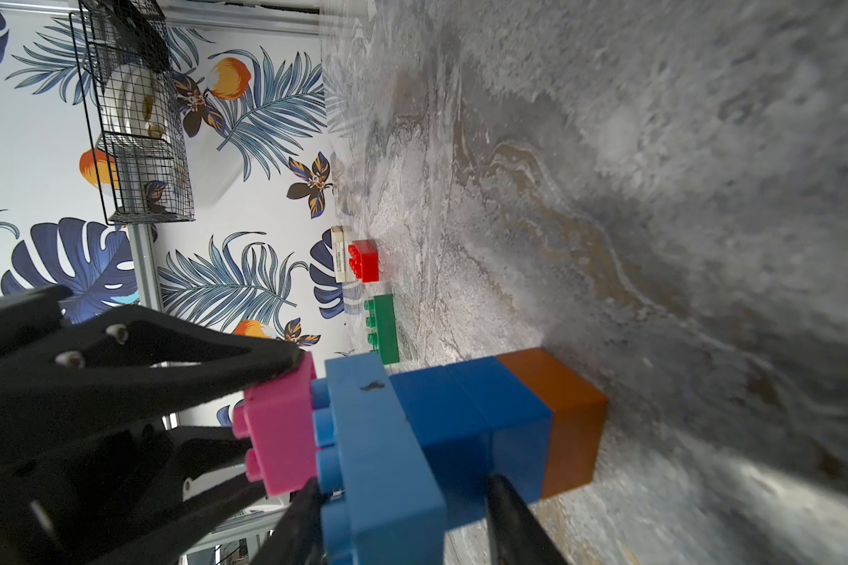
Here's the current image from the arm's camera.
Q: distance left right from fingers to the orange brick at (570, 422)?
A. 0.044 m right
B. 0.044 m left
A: A. 0.044 m right
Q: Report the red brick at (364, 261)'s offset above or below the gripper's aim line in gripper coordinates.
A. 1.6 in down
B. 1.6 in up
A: A. 1.6 in down
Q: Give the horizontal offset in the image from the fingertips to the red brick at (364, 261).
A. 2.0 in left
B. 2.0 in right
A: A. 2.0 in left
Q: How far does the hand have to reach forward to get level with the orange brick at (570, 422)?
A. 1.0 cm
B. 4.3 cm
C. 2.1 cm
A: A. 1.0 cm
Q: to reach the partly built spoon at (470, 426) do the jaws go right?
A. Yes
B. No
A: A. Yes
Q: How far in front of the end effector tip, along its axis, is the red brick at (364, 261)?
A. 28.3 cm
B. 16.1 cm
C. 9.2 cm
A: A. 28.3 cm
